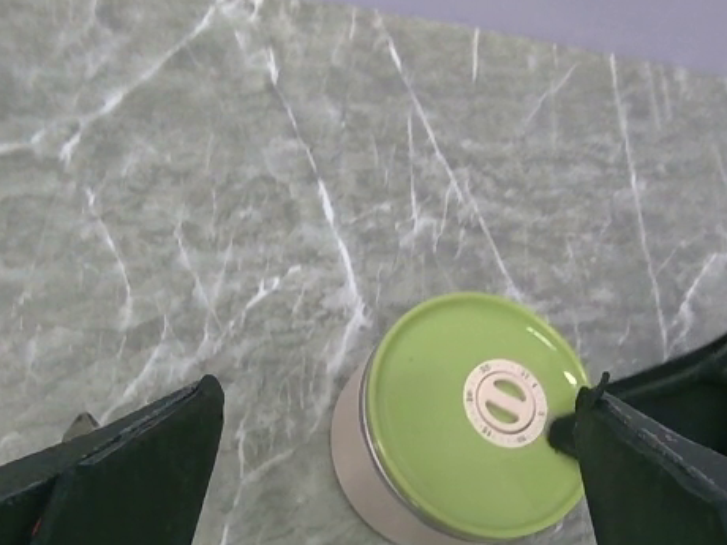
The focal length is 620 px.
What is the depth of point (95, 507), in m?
0.093
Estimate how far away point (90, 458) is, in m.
0.095
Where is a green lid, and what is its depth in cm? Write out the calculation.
Pixel: (471, 376)
Endpoints: (470, 536), (480, 295)
Apparent size = √((480 - 470)² + (536 - 295)²) = 241 px
True size ≈ 11.3 cm
Depth = focal length · true size / apparent size = 620 · 11.3 / 241 = 29.1 cm
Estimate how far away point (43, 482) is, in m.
0.084
